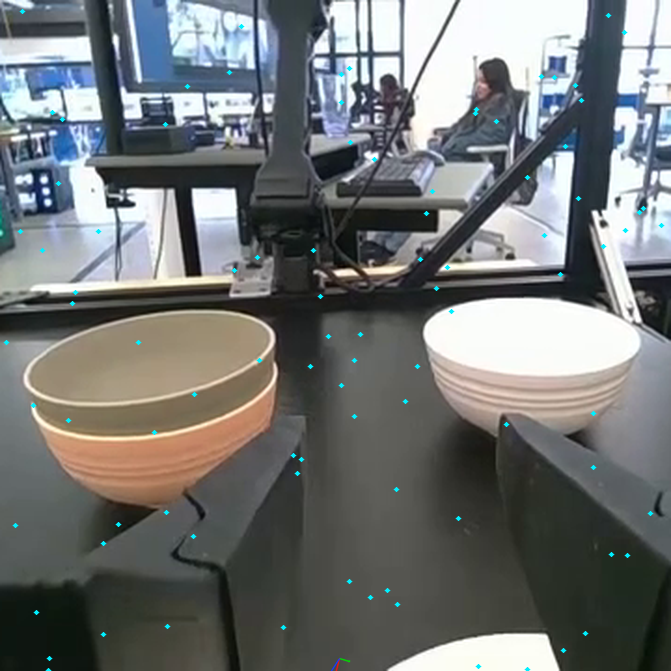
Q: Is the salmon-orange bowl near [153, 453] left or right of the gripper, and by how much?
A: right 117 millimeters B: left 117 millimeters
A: B
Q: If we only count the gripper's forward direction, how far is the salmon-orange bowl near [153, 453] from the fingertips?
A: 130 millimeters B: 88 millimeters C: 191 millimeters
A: C
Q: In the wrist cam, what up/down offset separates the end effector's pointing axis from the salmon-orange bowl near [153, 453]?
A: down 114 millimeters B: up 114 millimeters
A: A
